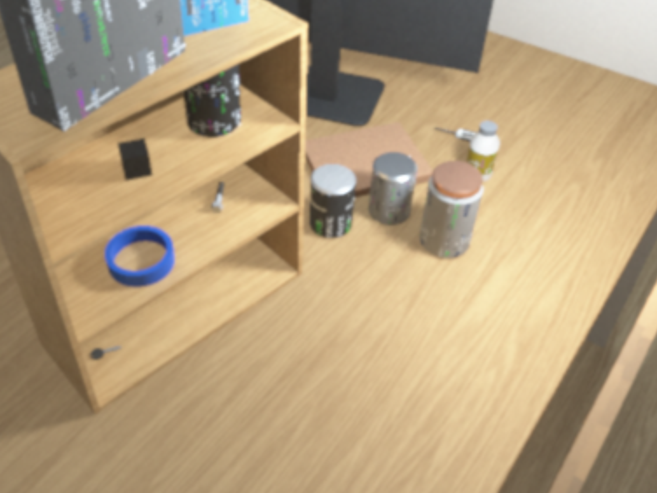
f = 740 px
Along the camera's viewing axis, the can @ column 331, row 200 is 3.9 feet out.
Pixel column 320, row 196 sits 3.9 feet from the camera.
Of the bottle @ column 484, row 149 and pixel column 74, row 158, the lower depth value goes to pixel column 74, row 158.
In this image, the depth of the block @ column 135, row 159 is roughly 2.9 feet.
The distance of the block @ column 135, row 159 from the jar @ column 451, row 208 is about 1.7 feet.
